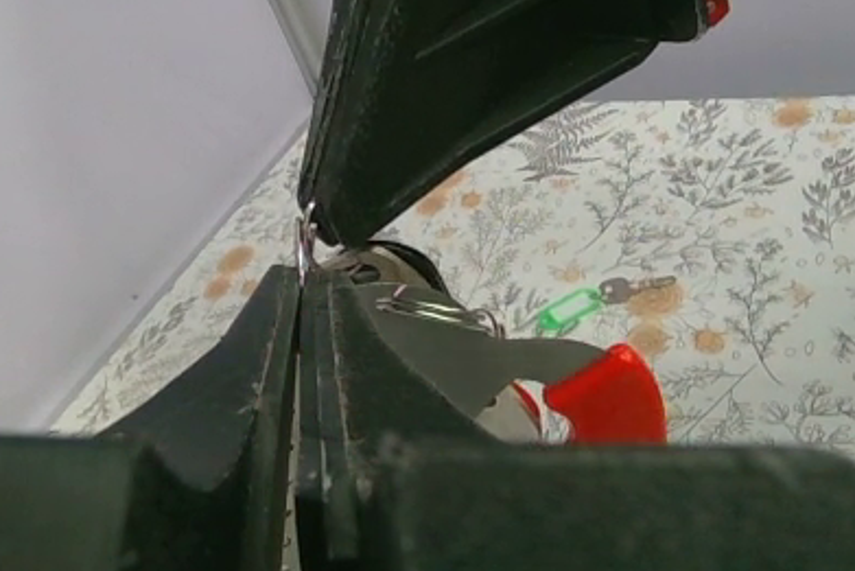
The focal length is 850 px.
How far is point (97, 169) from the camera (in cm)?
82.8
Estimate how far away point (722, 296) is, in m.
0.58
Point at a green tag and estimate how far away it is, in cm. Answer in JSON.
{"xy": [567, 311], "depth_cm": 62.2}
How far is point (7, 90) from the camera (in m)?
0.75
